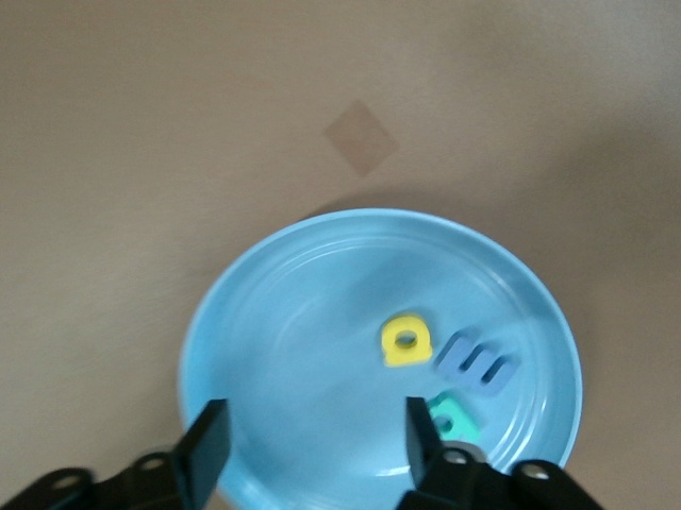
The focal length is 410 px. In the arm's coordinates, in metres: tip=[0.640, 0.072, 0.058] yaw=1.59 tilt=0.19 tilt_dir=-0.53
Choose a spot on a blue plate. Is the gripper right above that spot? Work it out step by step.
Blue plate: pixel (282, 342)
Going straight down, the gripper lands at: (334, 351)
Gap right in the image ≈ -0.028 m
Gap up in the image ≈ 0.005 m
Image right, in the arm's axes = (cos(yaw), sin(yaw)) = (cos(1.59), sin(1.59)) = (-0.019, 1.000)
Image up, in the arm's axes = (-sin(yaw), cos(yaw)) = (-1.000, -0.019)
Move = gap right × image right + gap up × image up = -0.028 × (-0.019, 1.000) + 0.005 × (-1.000, -0.019) = (-0.004, -0.028) m
Goal = tip + move = (0.640, 0.072) + (-0.004, -0.028) = (0.636, 0.044) m
Distance to move = √((-0.004)² + (-0.028)²) = 0.028 m
Lined up (within 0.02 m)? 0.028 ≥ 0.02, so no
